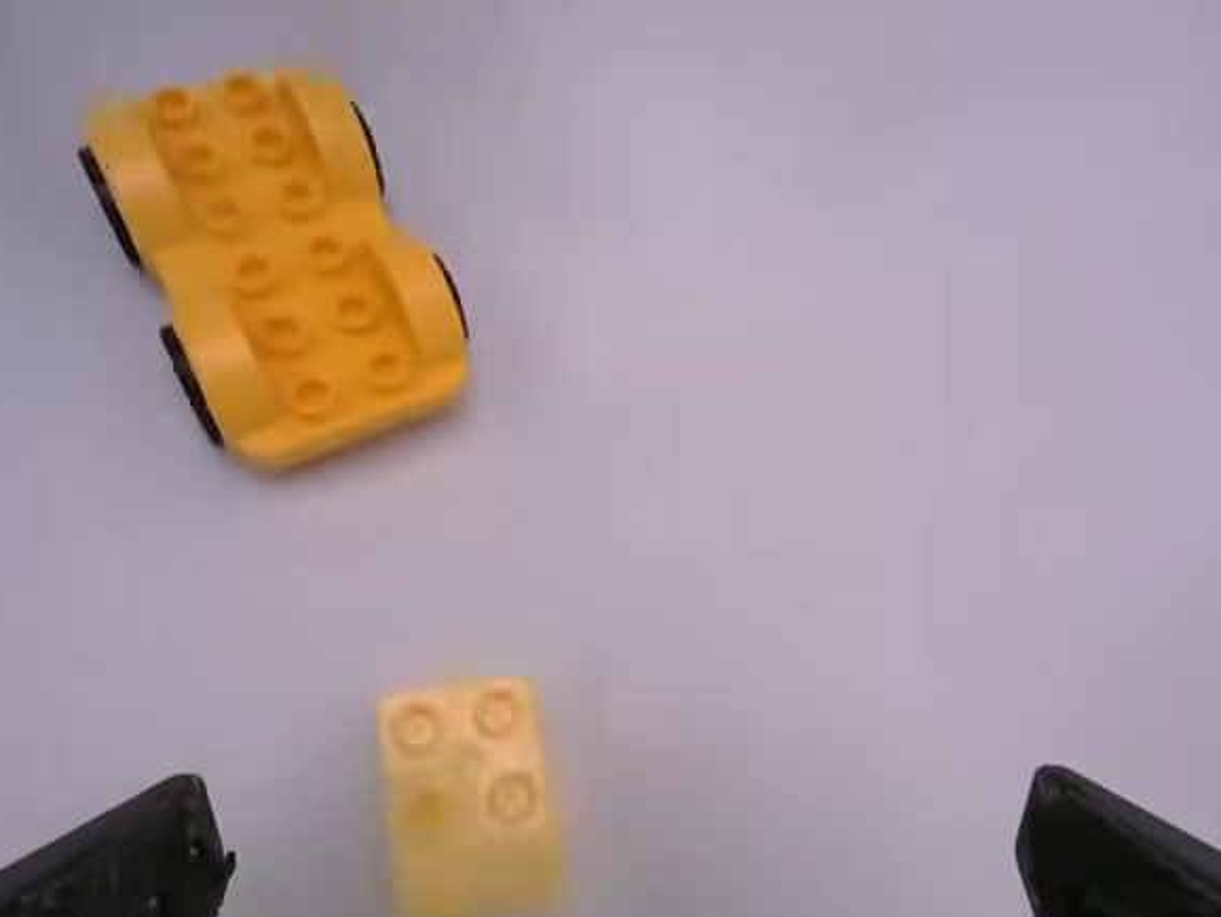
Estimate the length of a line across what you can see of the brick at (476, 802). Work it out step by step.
Actual span ≈ 3.2 cm
Edges: (384, 815), (554, 792)
Apparent span = √((554 - 384)² + (815 - 792)²) = 172 px
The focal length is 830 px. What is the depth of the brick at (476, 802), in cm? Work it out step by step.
Depth = focal length · actual span / apparent span = 830 · 3.2 / 172 = 15.4 cm
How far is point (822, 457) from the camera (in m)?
0.22
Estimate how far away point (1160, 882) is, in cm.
7.1
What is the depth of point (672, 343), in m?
0.22
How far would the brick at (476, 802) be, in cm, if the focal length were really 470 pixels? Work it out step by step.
Depth = focal length · actual span / apparent span = 470 · 3.2 / 172 = 8.7 cm
